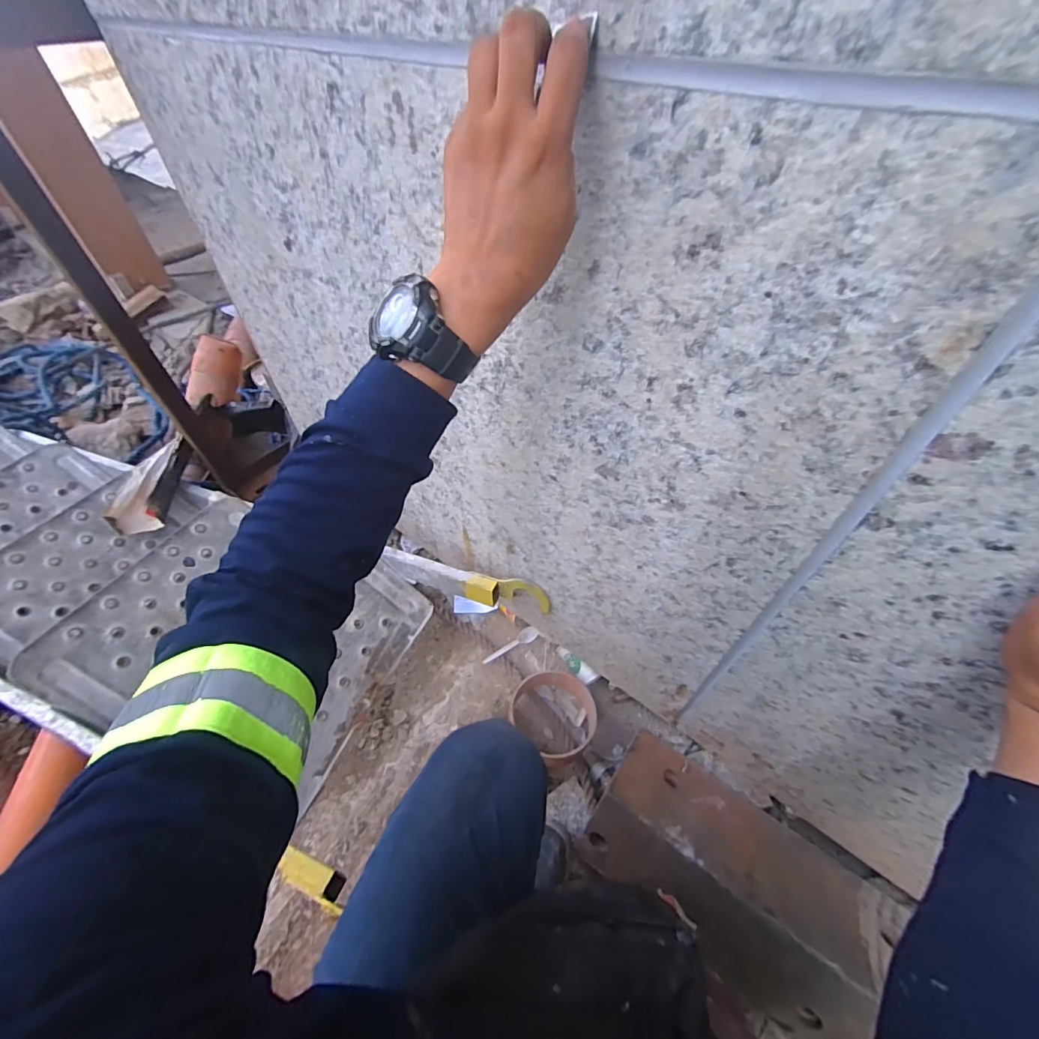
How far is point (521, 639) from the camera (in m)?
0.973
